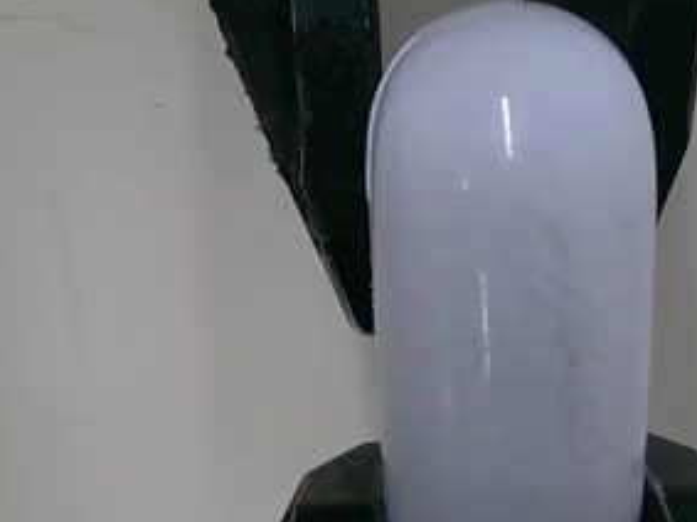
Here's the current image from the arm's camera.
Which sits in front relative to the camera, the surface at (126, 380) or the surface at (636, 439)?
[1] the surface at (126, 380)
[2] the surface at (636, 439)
2
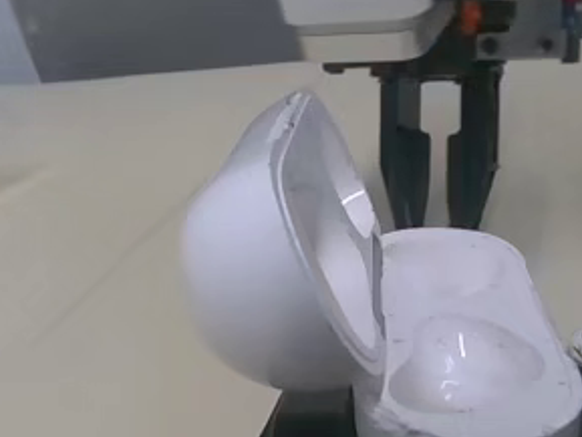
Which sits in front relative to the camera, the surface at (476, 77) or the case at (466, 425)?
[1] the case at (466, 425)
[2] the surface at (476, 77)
1
